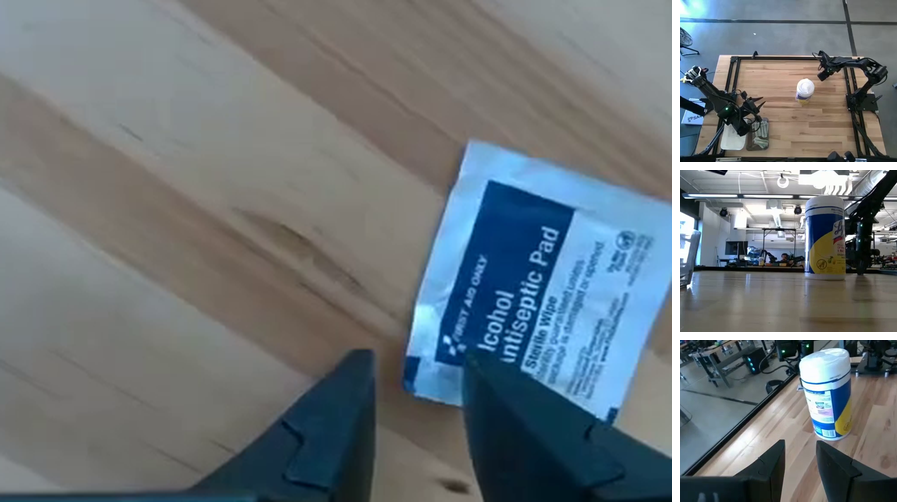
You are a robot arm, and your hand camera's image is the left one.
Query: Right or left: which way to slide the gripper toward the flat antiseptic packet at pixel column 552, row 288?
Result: Right
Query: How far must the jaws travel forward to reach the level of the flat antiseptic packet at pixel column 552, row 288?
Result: About 1.0 centimeters
